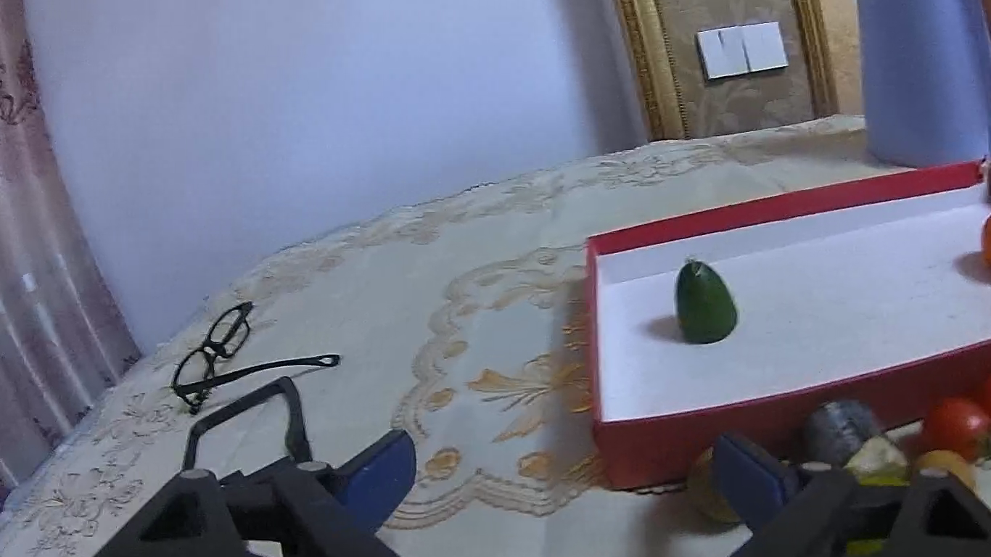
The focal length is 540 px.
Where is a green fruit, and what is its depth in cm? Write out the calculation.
Position in the image: (707, 314)
Edge pixels: (688, 260), (716, 341)
Size in pixels = √((716 - 688)² + (341 - 260)²) = 86 px
True size ≈ 4.3 cm
Distance from the camera = focal length · true size / size in pixels = 540 · 4.3 / 86 = 27.0 cm
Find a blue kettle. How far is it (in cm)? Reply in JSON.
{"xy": [933, 88], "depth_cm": 37.4}
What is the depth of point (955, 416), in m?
0.15
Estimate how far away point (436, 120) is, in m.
0.93
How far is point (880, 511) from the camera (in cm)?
7.4
